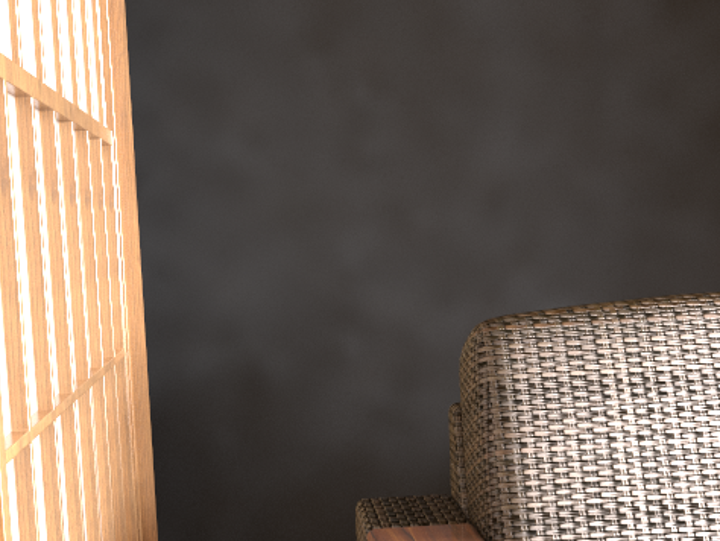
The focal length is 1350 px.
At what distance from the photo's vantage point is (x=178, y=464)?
305 centimetres

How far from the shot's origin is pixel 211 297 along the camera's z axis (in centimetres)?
305

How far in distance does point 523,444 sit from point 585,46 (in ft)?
6.02

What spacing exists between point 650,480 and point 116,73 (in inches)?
37.7

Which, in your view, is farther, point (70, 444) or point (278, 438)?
point (278, 438)

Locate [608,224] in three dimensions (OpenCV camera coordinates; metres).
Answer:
(0.57, -0.11, 3.11)

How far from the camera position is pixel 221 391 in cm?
306

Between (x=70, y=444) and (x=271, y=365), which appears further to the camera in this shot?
(x=271, y=365)

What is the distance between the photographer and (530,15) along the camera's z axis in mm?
3087

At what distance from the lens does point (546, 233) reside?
10.2ft

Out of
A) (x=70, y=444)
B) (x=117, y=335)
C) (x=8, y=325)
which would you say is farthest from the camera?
(x=117, y=335)

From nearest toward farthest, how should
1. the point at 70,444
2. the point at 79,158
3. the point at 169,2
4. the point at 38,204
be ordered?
1. the point at 38,204
2. the point at 70,444
3. the point at 79,158
4. the point at 169,2

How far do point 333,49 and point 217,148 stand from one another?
337 mm

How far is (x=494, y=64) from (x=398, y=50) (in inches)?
8.6

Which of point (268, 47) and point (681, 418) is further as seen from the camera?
point (268, 47)

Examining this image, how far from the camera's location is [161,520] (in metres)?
3.05

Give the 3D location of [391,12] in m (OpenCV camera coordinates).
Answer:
(0.07, -0.57, 3.06)

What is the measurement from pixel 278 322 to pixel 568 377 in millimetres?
1648

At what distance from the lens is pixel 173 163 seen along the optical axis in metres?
3.03

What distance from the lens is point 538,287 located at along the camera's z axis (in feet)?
10.2

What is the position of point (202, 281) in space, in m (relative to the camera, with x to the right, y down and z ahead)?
(-0.35, 0.03, 3.05)

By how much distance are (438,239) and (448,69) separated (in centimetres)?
38

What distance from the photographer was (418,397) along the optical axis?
10.1ft
